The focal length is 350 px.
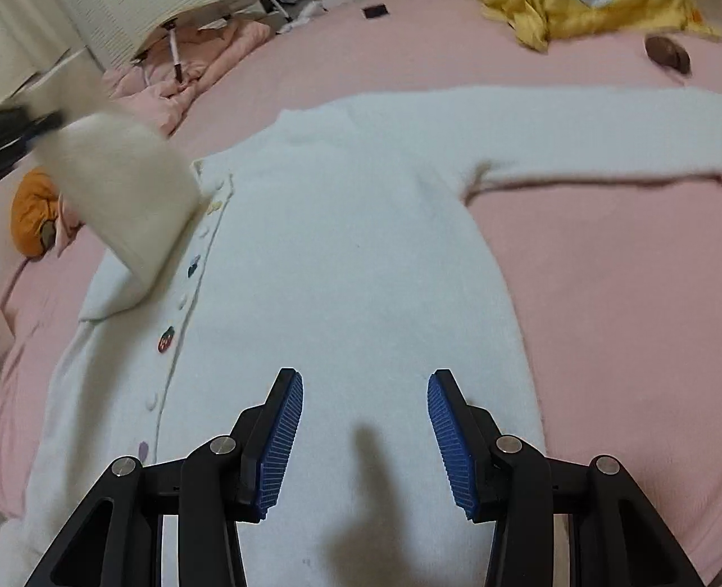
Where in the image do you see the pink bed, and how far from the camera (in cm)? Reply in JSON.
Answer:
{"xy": [646, 308], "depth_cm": 13.1}

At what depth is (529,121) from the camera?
23.5 cm

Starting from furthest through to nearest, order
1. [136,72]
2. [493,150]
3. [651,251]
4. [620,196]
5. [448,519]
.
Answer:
[136,72], [493,150], [620,196], [651,251], [448,519]

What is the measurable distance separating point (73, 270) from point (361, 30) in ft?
2.69

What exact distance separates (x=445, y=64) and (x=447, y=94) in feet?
0.40

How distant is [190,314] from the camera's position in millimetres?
258

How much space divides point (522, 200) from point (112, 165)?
1.140 ft

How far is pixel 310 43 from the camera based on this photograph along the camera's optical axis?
729 millimetres

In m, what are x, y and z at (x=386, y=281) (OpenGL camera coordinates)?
(0.015, 0.007, -0.197)

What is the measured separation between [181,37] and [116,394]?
4.174ft

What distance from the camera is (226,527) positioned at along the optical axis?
5.1 centimetres

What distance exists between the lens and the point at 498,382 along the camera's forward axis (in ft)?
0.43

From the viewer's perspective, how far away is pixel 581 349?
138mm

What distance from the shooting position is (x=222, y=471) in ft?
0.22

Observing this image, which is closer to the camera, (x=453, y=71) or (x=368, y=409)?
(x=368, y=409)

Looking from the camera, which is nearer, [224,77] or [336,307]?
[336,307]

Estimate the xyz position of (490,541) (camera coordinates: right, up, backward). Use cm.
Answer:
(5.1, -9.8, -10.4)

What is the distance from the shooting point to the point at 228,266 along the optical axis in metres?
0.27
